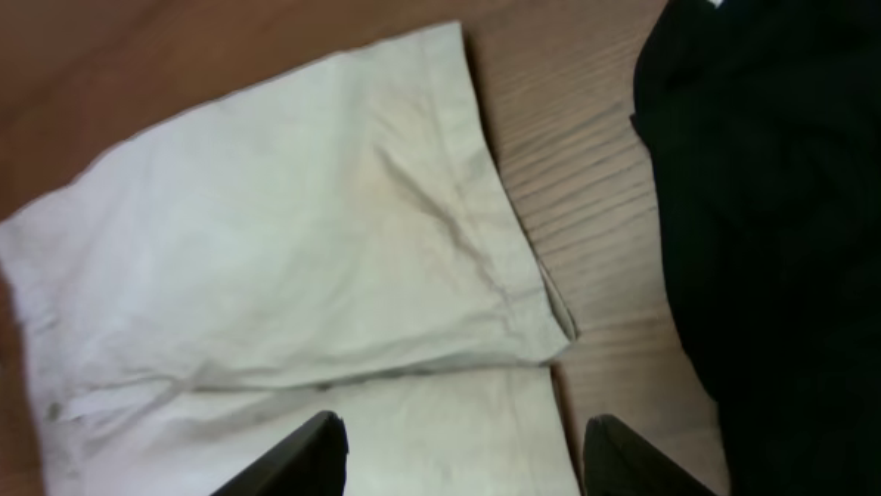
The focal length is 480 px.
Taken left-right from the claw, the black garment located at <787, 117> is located 16.4 cm right.
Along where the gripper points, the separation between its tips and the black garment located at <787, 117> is 18.0 cm.
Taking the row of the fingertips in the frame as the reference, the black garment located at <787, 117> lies above it.
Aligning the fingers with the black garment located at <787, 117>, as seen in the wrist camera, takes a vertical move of 3.9 cm up.
